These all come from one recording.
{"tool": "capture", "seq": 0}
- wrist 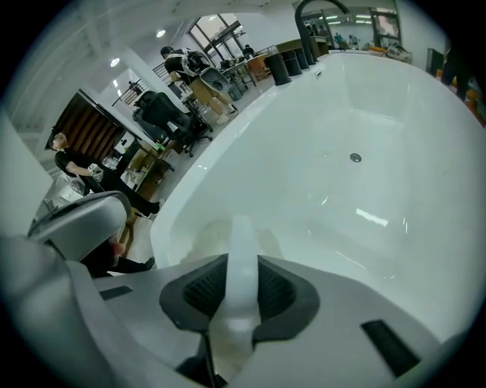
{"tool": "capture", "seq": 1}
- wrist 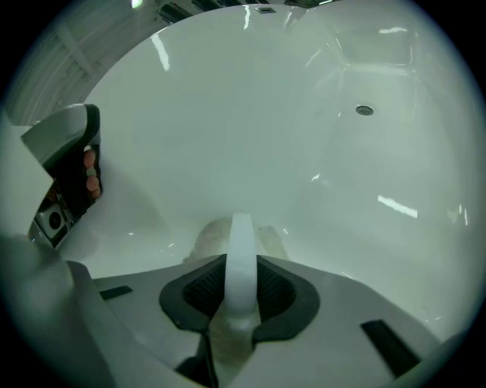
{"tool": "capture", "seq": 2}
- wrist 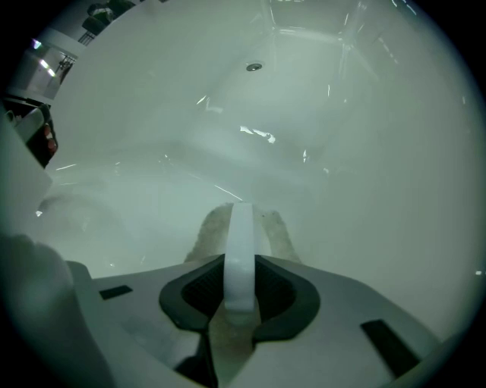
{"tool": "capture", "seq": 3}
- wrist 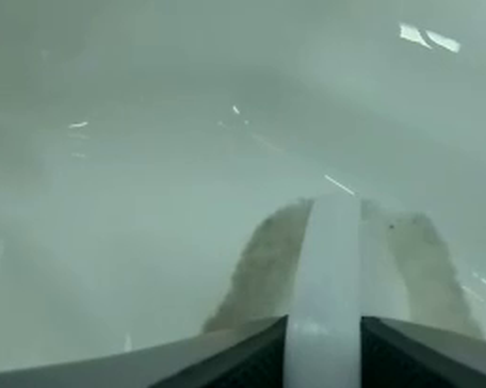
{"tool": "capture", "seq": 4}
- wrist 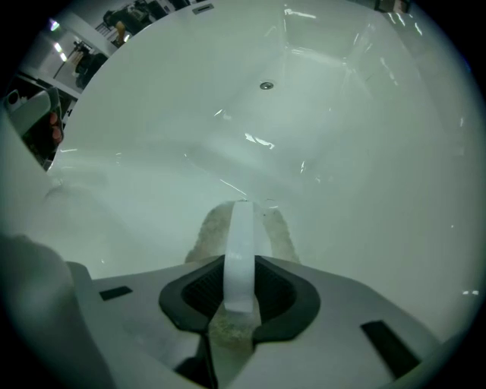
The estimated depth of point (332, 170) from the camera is 0.3 meters.
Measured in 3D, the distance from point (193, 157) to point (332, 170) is 0.5 meters.
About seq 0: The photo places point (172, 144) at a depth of 1.9 meters.
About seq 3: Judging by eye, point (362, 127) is 0.3 meters from the camera.
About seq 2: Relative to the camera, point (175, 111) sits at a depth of 0.3 meters.
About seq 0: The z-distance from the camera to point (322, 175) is 0.5 meters.
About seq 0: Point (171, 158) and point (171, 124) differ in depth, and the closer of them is point (171, 124).
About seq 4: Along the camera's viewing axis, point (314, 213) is 0.3 meters out.
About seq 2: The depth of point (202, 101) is 0.4 meters.
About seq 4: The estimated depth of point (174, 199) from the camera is 0.4 meters.
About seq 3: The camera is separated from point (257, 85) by 0.3 meters.
